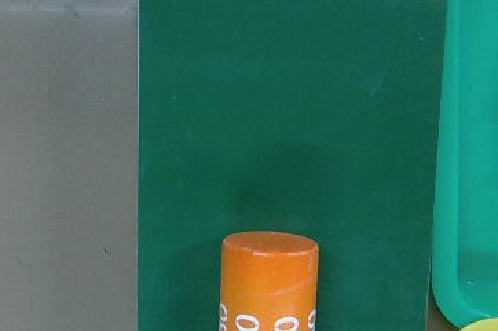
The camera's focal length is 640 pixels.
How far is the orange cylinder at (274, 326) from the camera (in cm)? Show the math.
Physical size: about 4.6 cm
Opposite edges: (219, 324), (314, 328)
Size in the image = sqrt((314 - 219)^2 + (328 - 324)^2) = 95 px
Distance from the camera = focal length * physical size / size in the image = 640 * 4.6 / 95 = 31.0 cm
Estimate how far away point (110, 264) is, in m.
0.402
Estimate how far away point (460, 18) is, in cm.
36.9
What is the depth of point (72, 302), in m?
0.407
